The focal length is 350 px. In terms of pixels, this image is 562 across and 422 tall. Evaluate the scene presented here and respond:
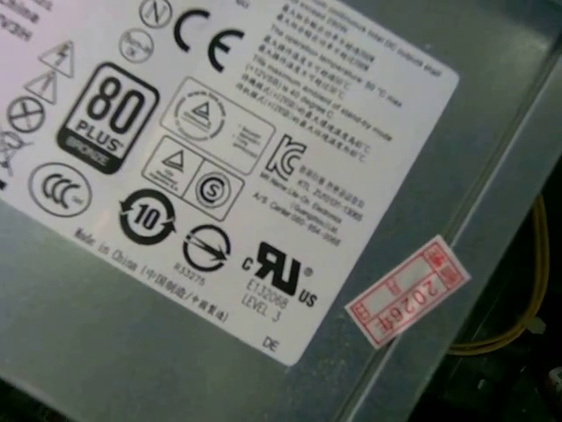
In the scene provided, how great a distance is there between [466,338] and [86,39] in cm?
22.1

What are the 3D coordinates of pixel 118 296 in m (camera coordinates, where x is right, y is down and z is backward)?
(-0.020, 0.010, -0.043)

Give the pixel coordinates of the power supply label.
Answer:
(229, 158)

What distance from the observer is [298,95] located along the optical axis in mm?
43

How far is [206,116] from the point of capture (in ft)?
0.140

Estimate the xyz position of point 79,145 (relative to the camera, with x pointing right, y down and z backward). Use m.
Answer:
(-0.025, -0.009, -0.042)

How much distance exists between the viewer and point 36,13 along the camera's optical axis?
0.042m

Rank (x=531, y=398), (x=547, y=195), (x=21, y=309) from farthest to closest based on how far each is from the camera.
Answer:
1. (x=531, y=398)
2. (x=547, y=195)
3. (x=21, y=309)

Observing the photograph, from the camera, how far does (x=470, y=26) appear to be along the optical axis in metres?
0.044

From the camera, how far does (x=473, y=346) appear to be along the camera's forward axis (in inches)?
5.17

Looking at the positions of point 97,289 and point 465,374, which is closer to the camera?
point 97,289

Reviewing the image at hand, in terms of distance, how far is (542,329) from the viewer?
116 mm

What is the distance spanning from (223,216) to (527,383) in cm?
22.8

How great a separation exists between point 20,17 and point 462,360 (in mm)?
228

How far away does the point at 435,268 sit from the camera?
0.143 feet

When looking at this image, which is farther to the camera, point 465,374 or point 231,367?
point 465,374

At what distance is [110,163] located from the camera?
1.67 inches

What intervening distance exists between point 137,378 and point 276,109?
0.037 meters
